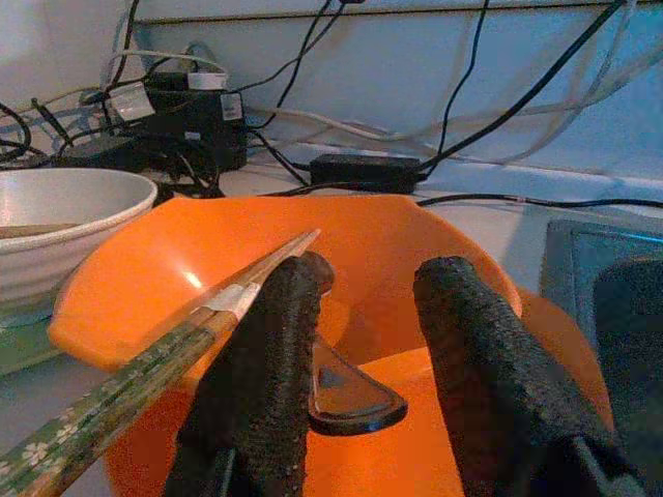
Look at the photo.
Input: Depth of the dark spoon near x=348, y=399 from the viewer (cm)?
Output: 10.1 centimetres
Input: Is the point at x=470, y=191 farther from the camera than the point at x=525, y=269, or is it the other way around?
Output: The point at x=470, y=191
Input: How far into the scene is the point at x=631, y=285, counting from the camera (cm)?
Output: 34.8 centimetres
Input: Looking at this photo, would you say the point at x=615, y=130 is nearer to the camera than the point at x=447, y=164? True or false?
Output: True
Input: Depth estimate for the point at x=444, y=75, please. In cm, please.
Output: 46.4 centimetres
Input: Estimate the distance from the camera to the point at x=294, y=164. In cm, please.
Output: 56.1 centimetres
